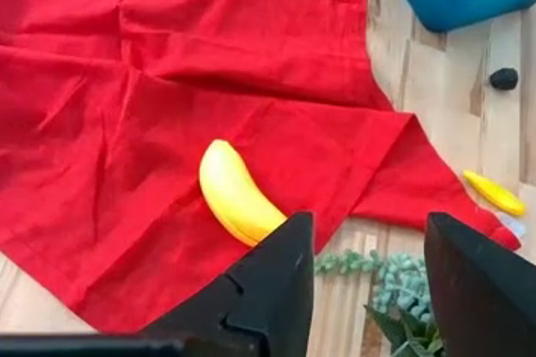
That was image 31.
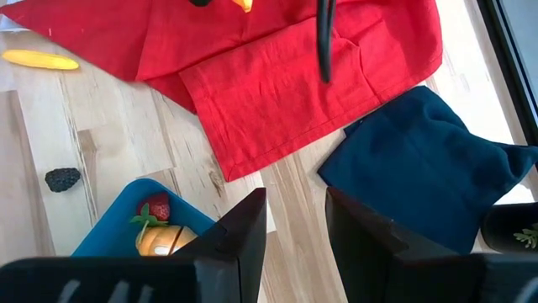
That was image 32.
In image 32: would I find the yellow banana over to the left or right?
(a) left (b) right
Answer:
a
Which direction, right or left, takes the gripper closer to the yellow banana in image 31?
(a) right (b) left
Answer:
a
